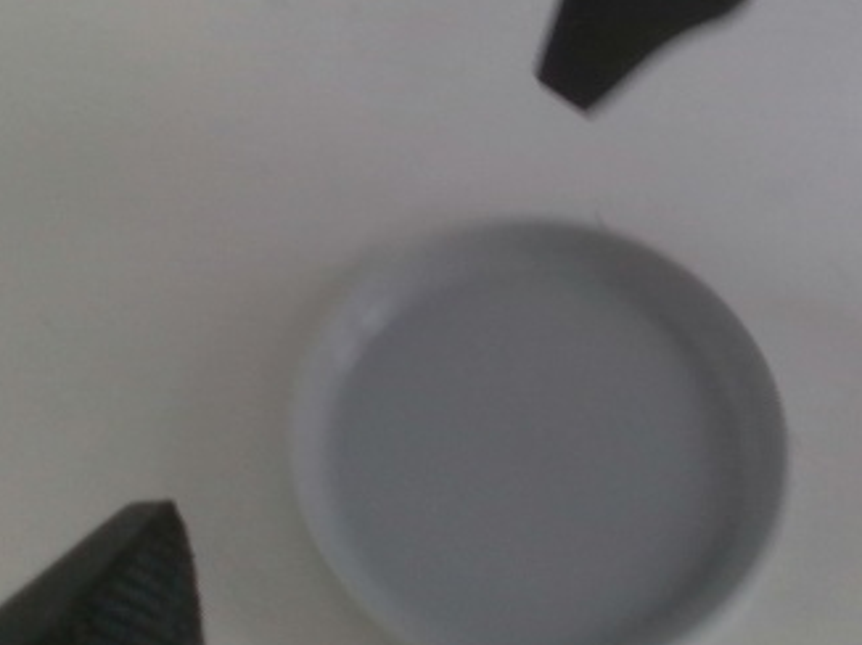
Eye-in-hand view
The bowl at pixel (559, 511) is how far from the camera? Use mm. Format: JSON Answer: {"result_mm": 460}
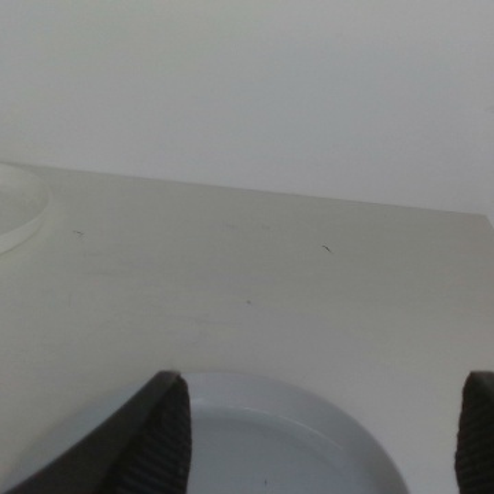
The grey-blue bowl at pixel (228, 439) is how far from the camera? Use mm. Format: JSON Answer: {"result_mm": 329}
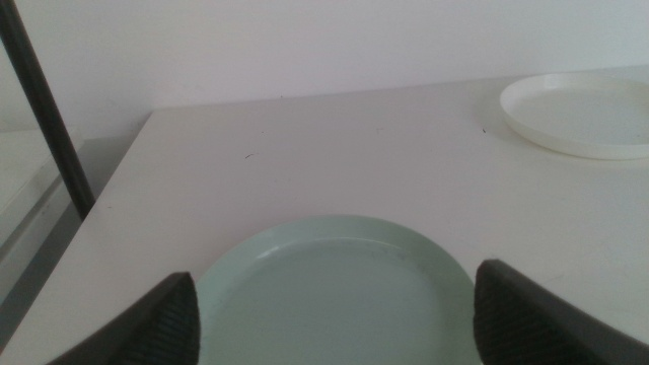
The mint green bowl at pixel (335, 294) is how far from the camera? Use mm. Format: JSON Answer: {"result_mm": 324}
